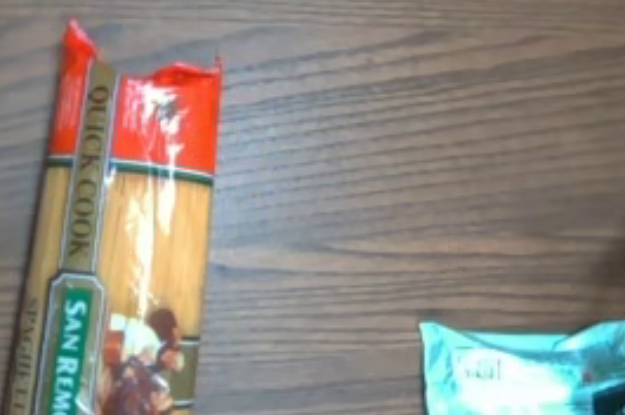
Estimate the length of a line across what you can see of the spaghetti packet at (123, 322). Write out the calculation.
Real size ≈ 8.2 cm
Endpoints: (21, 307), (198, 334)
Apparent size = √((198 - 21)² + (334 - 307)²) = 179 px
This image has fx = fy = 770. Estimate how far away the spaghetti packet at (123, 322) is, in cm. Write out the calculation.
Depth = focal length · real size / apparent size = 770 · 8.2 / 179 = 35.3 cm
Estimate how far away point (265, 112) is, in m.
0.41
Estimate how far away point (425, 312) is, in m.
0.42
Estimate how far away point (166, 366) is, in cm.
34.5
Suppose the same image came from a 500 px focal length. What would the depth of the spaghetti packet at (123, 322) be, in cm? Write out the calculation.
Depth = focal length · real size / apparent size = 500 · 8.2 / 179 = 22.9 cm
